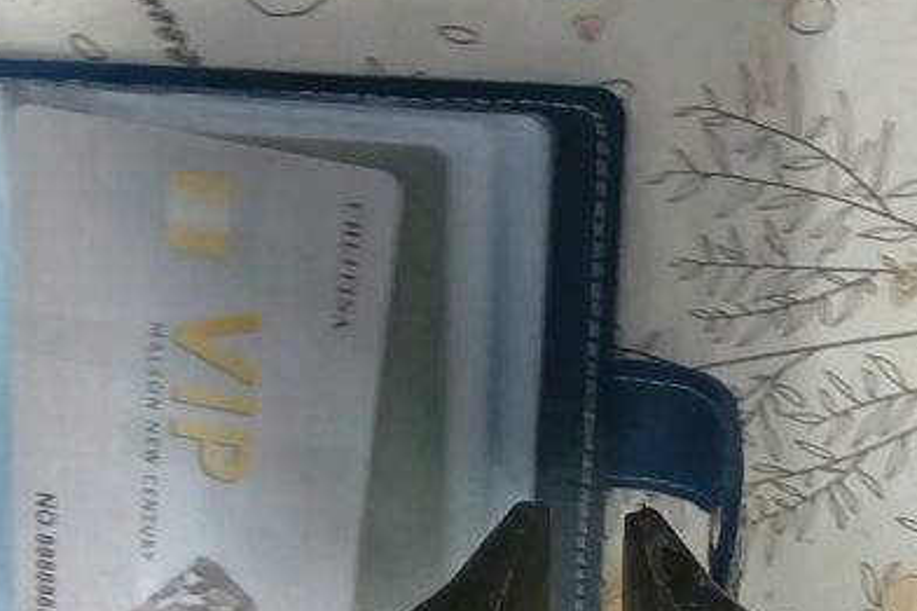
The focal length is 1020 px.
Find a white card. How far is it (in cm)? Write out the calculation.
Pixel: (204, 244)
Opposite edges: (13, 384), (373, 427)
Apparent size = √((373 - 13)² + (427 - 384)²) = 363 px
Physical size ≈ 5.3 cm
Depth = focal length × physical size / apparent size = 1020 × 5.3 / 363 = 14.9 cm
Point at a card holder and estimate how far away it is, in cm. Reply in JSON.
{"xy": [639, 417], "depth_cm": 16.1}
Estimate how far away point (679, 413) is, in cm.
16.1
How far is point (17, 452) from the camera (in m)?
0.150
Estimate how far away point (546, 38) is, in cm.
14.2
